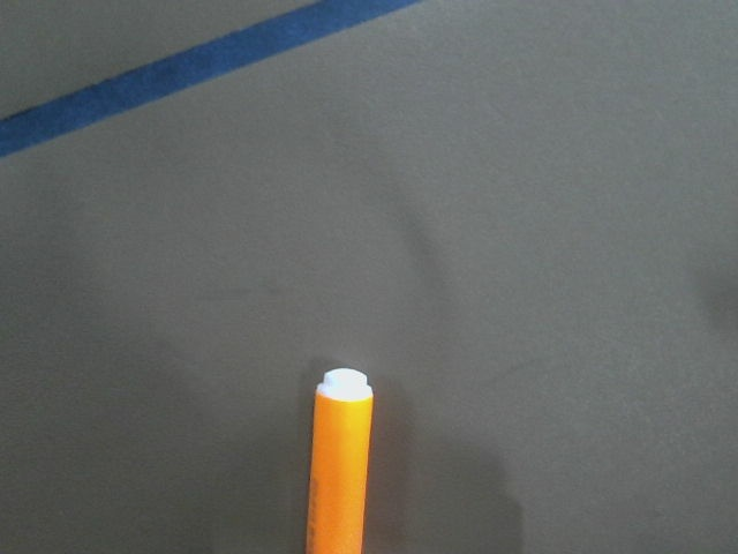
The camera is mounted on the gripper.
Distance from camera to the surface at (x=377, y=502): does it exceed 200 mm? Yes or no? no
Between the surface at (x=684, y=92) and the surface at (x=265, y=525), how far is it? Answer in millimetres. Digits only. 177
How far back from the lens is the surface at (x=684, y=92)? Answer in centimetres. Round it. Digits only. 16
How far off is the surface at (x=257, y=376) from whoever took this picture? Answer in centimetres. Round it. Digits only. 16
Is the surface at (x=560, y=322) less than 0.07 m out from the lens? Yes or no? no
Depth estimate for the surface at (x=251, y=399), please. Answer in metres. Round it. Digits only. 0.16
